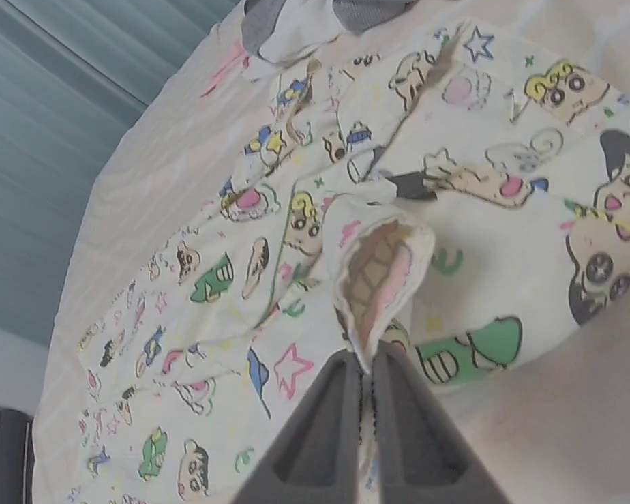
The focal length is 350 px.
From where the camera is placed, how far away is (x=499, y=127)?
17.0cm

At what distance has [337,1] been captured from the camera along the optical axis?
30.6 centimetres

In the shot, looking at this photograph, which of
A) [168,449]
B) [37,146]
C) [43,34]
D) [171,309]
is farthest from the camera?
[37,146]

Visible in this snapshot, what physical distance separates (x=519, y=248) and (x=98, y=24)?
1.596 meters

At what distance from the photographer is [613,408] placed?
100 mm

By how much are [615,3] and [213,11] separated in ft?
4.844

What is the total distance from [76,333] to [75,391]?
0.148 m

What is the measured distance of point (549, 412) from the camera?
0.378 feet

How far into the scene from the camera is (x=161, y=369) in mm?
313

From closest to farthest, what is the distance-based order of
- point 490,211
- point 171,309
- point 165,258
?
point 490,211, point 171,309, point 165,258

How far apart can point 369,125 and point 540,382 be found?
0.633ft

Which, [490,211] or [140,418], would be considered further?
[140,418]

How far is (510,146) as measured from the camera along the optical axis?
160mm

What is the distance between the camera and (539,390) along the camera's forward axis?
120 millimetres

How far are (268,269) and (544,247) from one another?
192 millimetres

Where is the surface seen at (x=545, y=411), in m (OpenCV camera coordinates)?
(0.084, 0.065, 0.116)

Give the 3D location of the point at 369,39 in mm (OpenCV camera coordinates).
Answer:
(53, -211, 308)

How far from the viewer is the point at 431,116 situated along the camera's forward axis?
21.0cm

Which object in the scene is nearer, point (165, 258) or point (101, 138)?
point (165, 258)

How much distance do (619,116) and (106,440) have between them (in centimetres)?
49.4

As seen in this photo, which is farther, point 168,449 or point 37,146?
point 37,146

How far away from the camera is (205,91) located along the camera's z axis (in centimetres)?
66.4

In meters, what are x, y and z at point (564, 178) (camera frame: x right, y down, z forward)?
(0.101, -0.026, 0.120)
